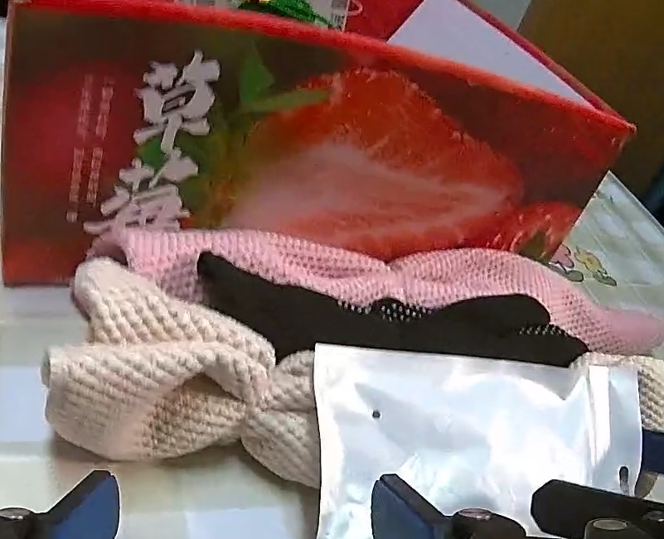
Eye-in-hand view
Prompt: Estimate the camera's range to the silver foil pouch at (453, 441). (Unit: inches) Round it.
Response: about 8 inches

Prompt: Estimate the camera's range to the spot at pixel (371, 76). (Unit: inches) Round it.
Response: about 9 inches

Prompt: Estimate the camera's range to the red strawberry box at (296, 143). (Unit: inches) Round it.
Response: about 9 inches

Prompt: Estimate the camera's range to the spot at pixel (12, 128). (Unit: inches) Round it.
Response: about 7 inches

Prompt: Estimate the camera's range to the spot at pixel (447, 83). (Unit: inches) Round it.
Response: about 10 inches

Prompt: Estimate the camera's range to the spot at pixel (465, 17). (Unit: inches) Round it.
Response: about 17 inches

